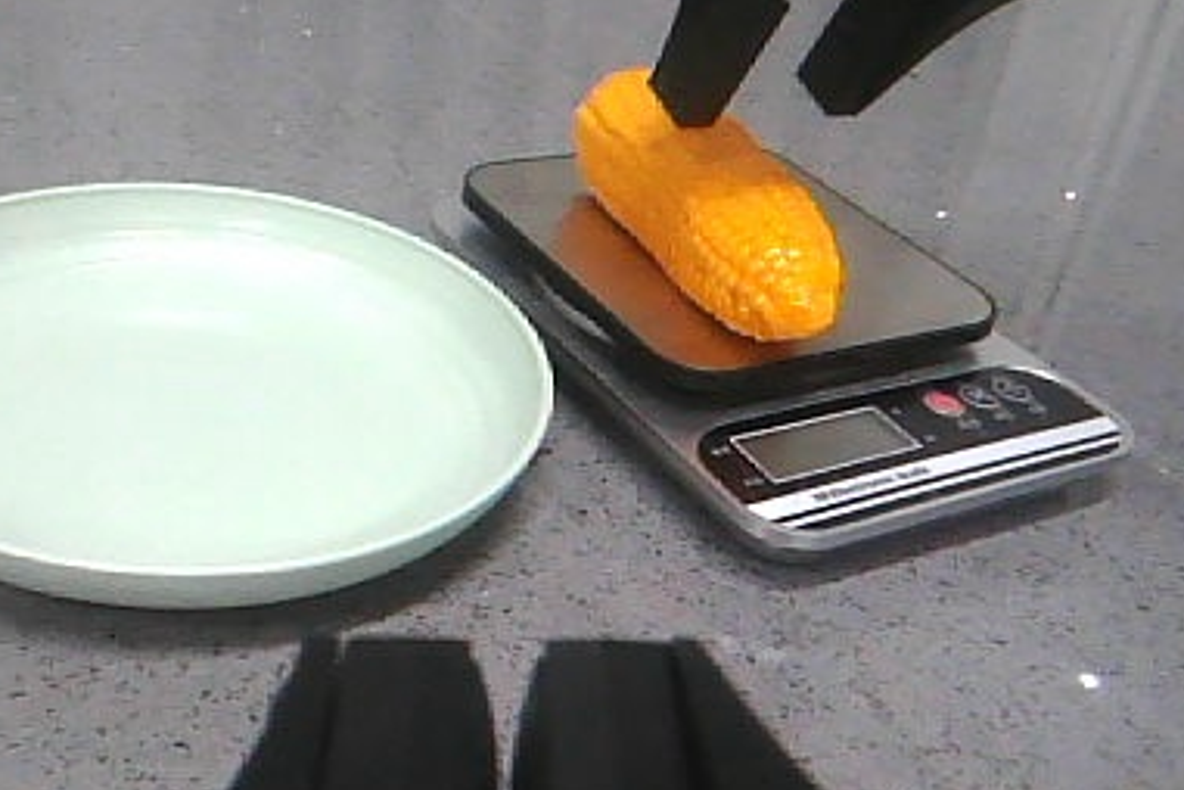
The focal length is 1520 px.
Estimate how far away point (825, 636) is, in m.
0.383
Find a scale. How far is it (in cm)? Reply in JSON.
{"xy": [896, 421], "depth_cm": 44.0}
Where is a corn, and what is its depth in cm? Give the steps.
Pixel: (731, 225)
Opposite edges: (657, 261), (764, 153)
Apparent span = √((764 - 657)² + (261 - 153)²) = 152 px
Physical span ≈ 4.5 cm
Depth = focal length · physical span / apparent span = 1520 · 4.5 / 152 = 45.0 cm
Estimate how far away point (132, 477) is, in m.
0.391
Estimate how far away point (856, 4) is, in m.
0.439
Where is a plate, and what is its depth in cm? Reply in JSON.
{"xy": [122, 396], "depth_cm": 42.2}
